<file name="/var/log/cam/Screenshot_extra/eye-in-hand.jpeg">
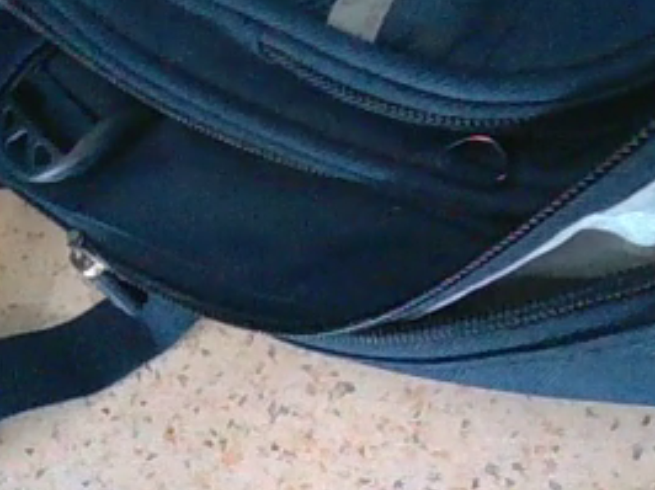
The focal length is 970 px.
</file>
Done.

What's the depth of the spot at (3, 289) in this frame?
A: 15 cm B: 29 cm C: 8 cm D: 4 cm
B
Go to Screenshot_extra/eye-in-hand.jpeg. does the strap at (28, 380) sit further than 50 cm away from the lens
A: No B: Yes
A
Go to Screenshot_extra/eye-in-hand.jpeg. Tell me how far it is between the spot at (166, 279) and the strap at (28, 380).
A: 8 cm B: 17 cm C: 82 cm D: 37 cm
A
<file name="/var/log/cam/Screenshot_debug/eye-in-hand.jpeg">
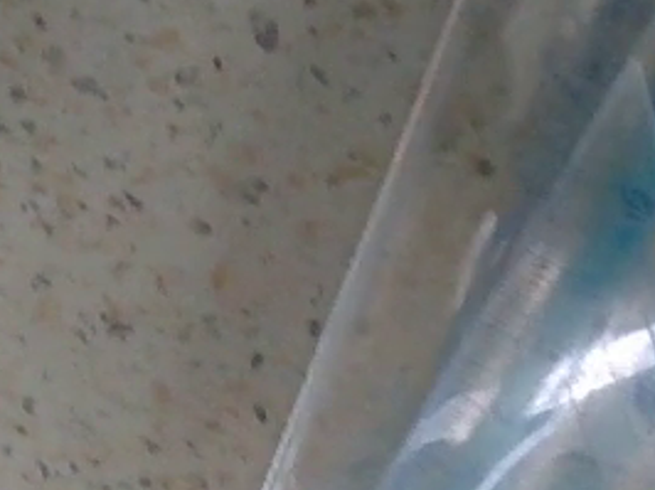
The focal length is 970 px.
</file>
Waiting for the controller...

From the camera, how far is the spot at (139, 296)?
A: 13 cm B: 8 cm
A
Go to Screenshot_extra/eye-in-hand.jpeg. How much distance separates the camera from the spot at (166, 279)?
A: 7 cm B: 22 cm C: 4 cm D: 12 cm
B
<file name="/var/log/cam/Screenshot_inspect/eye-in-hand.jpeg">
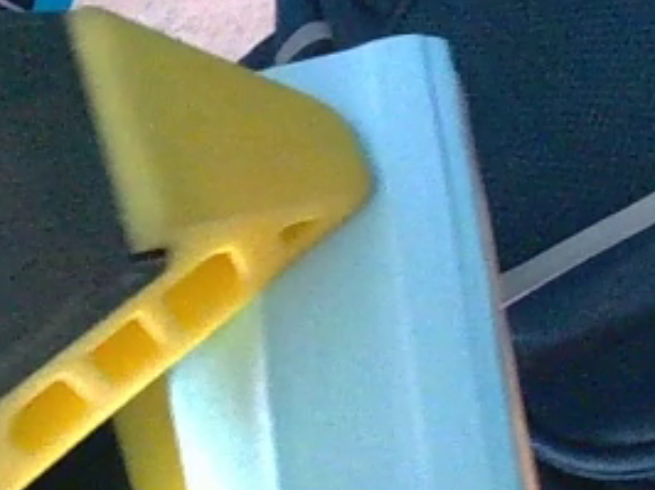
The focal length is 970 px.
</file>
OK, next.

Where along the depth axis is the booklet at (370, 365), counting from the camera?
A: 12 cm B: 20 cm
A
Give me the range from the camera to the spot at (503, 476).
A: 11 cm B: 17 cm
A
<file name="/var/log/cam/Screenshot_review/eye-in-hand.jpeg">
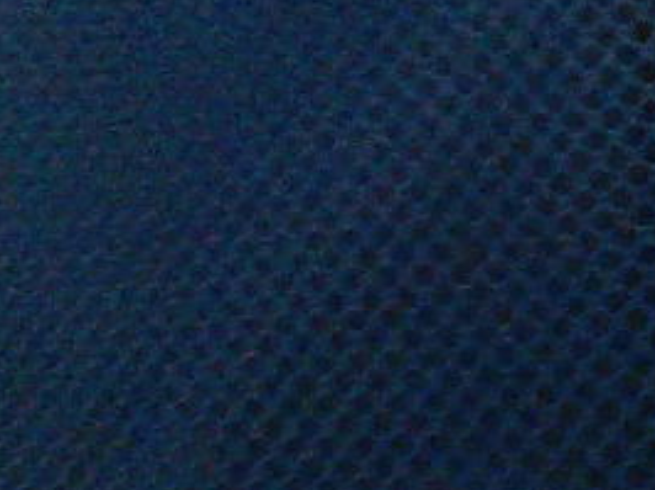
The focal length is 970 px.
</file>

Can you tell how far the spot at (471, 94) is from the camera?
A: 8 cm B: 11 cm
A
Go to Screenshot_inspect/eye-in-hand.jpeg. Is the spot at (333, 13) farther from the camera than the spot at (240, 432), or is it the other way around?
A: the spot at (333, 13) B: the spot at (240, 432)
A
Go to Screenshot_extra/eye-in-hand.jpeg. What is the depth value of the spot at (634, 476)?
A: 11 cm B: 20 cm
B
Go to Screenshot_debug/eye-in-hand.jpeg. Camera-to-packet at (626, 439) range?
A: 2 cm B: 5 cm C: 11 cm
C
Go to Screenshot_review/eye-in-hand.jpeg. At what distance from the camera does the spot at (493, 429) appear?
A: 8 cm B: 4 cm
A
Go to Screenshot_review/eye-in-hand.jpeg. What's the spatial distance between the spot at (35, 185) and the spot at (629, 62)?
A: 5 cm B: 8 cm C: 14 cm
A
